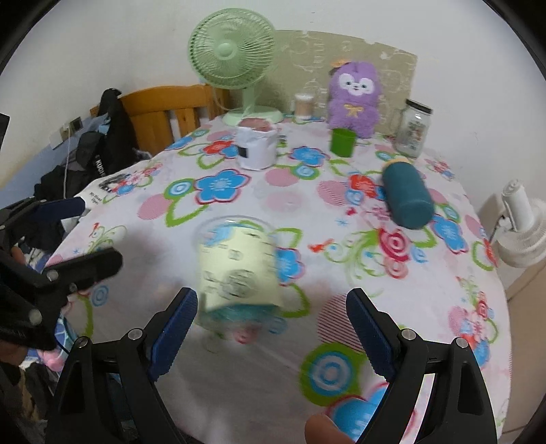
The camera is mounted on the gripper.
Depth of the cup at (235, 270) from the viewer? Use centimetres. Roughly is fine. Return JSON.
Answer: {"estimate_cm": 13}
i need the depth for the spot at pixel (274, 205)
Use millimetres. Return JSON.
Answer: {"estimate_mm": 276}
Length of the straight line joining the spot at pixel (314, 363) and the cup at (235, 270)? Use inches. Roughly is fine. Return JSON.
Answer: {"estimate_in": 4}
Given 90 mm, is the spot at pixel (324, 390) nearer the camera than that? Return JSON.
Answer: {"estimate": false}
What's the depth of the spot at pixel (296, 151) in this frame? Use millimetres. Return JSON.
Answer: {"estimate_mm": 388}
